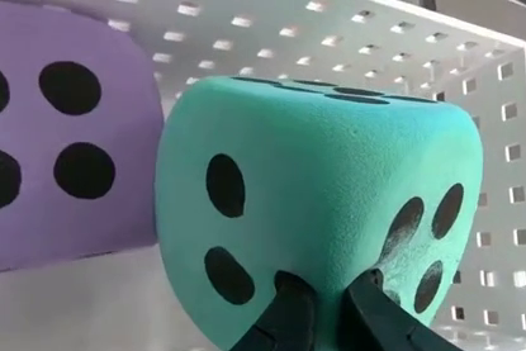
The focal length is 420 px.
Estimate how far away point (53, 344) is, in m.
0.188
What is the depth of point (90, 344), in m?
0.196
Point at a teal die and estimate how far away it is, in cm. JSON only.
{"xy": [318, 189], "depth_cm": 9.0}
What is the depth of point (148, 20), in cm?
14.4
